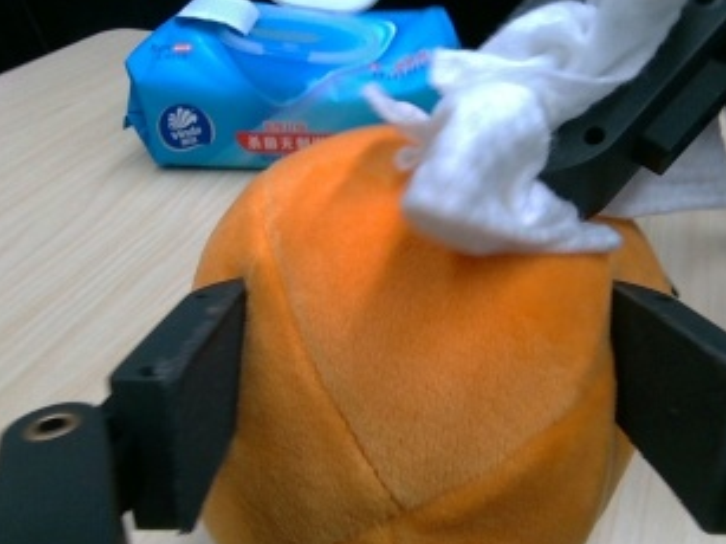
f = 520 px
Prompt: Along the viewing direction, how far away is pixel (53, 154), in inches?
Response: 14.2 in, roughly.

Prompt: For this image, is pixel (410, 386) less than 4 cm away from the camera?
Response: nope

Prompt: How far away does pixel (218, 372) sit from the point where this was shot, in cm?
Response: 7.7 cm from the camera.

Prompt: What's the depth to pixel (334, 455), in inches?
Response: It's roughly 2.9 in from the lens.

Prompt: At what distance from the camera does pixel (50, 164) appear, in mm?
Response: 353 mm from the camera.

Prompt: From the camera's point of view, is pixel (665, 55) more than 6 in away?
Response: nope

